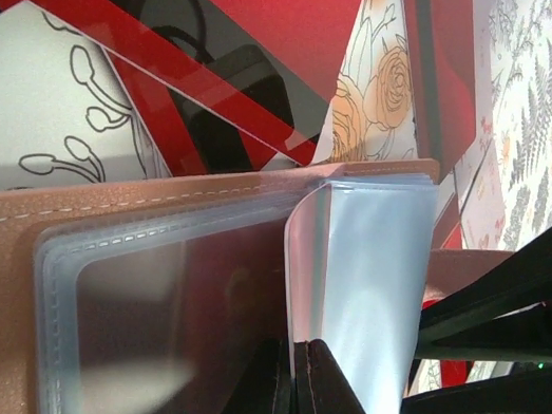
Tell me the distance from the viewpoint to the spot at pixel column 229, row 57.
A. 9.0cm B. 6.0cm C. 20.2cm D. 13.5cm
A
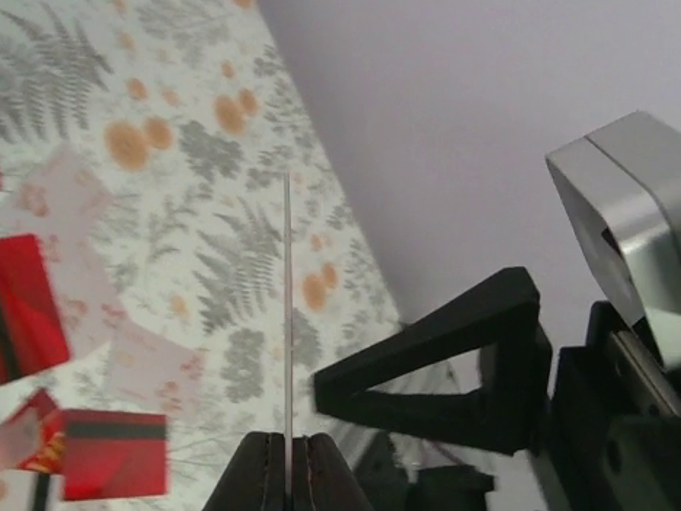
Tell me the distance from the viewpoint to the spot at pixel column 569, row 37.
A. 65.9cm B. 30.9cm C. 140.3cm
A
